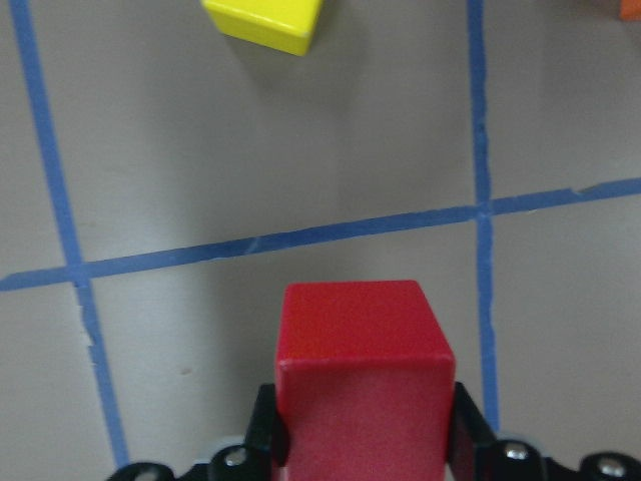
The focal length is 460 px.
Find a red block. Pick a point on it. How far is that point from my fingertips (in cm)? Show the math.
Where the fingertips would meet: pixel (359, 409), depth ≈ 16.0 cm
Red block: pixel (366, 358), depth ≈ 12.9 cm
Ahead = object depth - fingertip depth = 12.9 - 16.0 = -3.1 cm
Right of the fingertips ≈ -0.1 cm
Down from the fingertips ≈ -2.5 cm
Total distance = sqrt(ahead^2 + right^2 + down^2) = sqrt((-3.1)^2 + (-0.1)^2 + (-2.5)^2) = 4.0 cm
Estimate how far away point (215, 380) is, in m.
0.29
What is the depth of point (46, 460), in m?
0.29
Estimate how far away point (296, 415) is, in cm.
13.3
